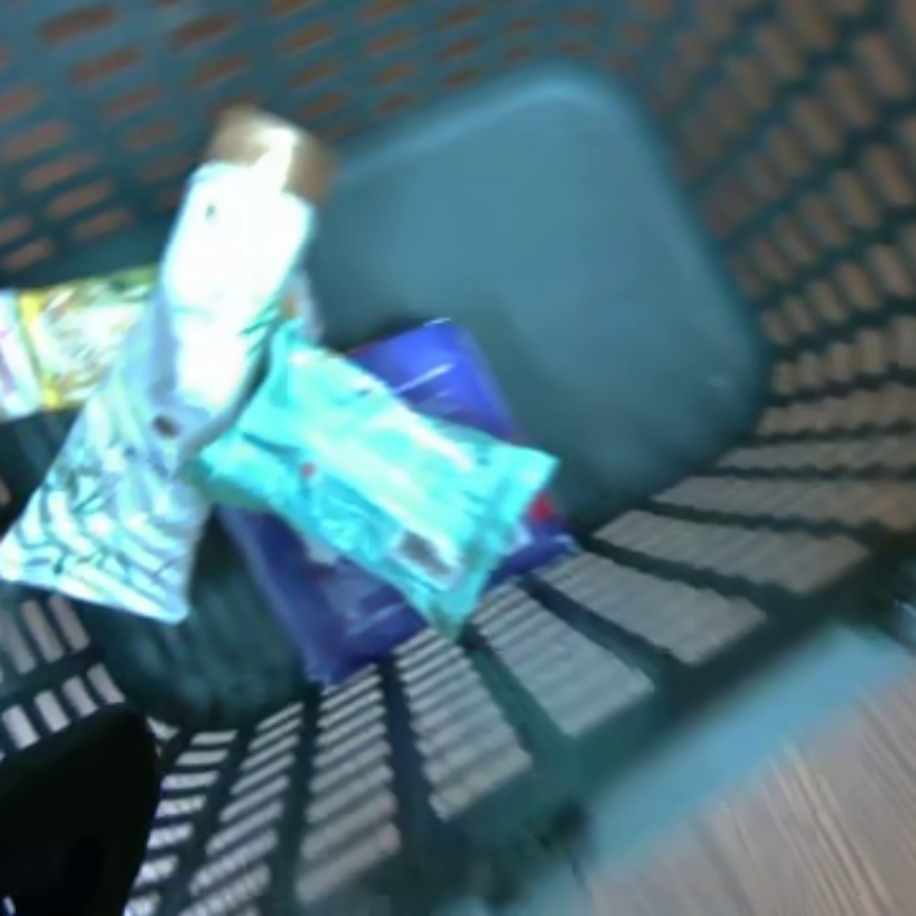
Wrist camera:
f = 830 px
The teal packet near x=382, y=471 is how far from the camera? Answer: approx. 13.2 in
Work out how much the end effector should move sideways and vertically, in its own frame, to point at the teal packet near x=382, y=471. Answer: left 3.1 in, down 3.1 in
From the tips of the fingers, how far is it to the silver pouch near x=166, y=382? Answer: approx. 11.3 in
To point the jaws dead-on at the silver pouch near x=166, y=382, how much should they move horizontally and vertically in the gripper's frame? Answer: left 6.3 in, down 1.7 in
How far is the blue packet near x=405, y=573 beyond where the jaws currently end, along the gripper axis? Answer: approx. 8.2 in
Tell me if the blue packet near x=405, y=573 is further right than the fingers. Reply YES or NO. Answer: NO
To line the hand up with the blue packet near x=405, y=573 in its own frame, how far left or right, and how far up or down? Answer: left 2.7 in, down 4.6 in
